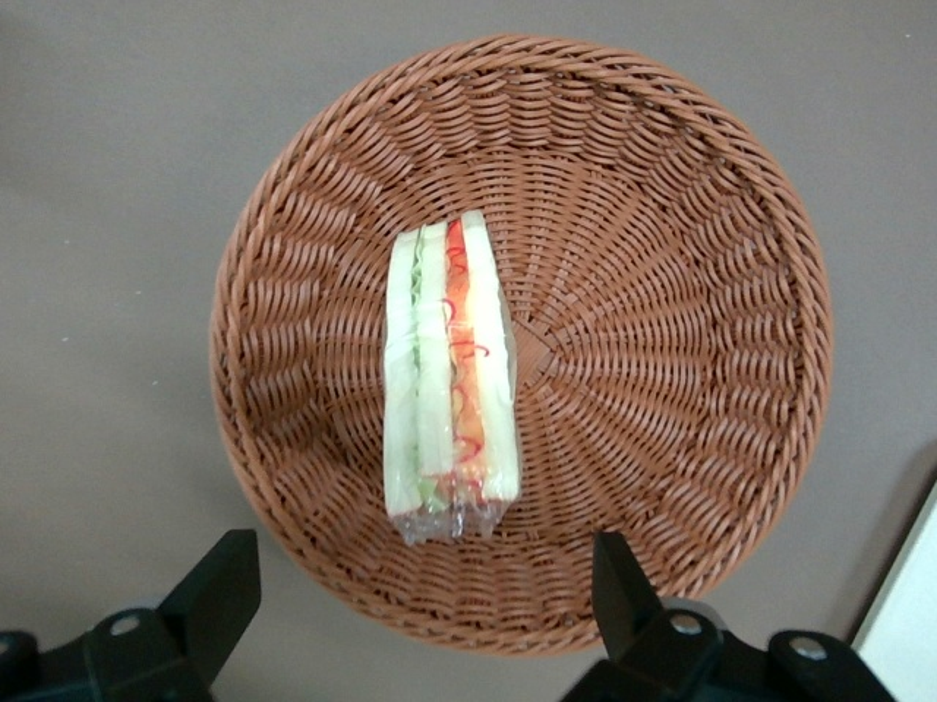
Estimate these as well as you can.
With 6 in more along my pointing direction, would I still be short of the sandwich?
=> no
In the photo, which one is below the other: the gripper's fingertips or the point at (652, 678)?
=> In the photo, the point at (652, 678) is below the gripper's fingertips.
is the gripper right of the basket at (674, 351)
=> no
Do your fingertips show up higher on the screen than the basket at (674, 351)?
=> No.
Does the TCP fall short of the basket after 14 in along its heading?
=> no
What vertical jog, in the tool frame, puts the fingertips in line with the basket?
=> About 1.2 in up.
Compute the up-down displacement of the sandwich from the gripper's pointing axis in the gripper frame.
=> Shift 1.4 in up to line up.
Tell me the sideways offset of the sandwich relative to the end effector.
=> 0.1 in to the right.
